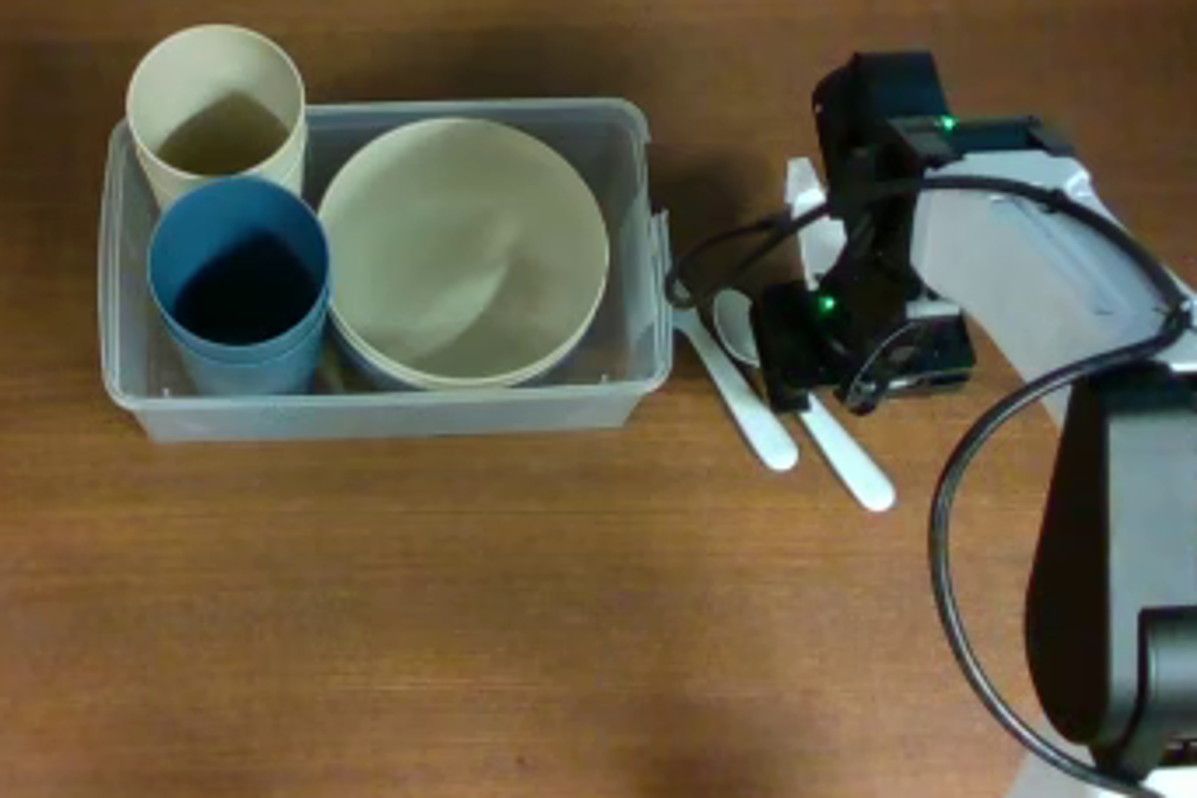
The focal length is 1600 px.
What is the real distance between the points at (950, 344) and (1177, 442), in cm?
36.1
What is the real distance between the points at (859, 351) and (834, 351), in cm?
1.9
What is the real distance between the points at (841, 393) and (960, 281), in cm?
20.8
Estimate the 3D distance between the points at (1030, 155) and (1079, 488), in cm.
20.4
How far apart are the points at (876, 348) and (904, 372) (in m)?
0.040
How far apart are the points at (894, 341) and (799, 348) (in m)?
0.060
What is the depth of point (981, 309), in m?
0.643
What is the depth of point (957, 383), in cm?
86.2
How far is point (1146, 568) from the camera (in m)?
0.496
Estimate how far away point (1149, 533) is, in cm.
49.5
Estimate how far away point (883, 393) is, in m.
0.855
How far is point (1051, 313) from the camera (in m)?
0.580
